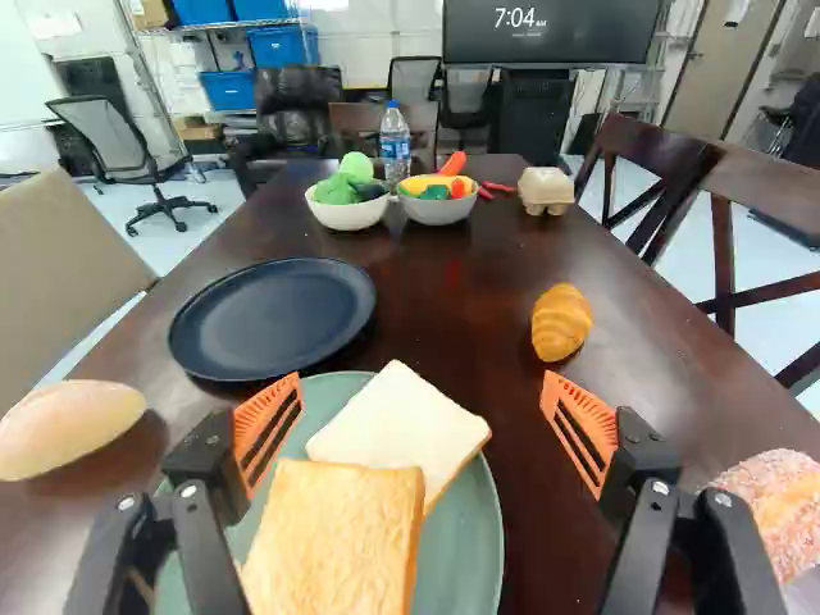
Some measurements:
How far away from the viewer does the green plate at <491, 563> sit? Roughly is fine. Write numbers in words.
one hundred ninety-three millimetres

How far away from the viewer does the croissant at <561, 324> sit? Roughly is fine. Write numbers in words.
three hundred forty-one millimetres

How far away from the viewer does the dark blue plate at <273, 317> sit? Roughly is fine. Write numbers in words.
four hundred seven millimetres

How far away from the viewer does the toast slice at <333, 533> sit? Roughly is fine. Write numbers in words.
one hundred ninety-two millimetres

